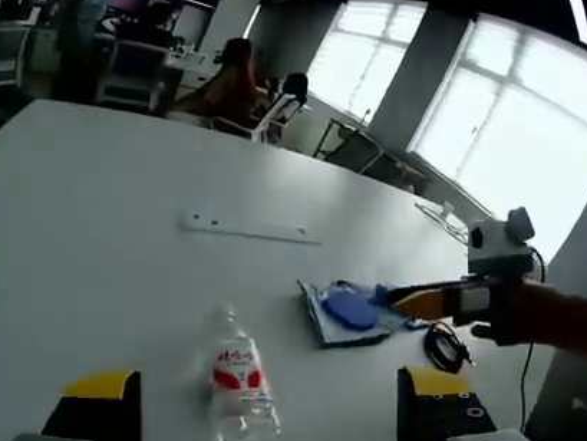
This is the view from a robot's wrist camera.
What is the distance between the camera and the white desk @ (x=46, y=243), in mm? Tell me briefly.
About 293 mm from the camera.
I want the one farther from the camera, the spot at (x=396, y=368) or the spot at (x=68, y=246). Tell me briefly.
Looks like the spot at (x=396, y=368).
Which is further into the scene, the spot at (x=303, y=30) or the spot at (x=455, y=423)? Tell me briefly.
I'd go with the spot at (x=303, y=30).
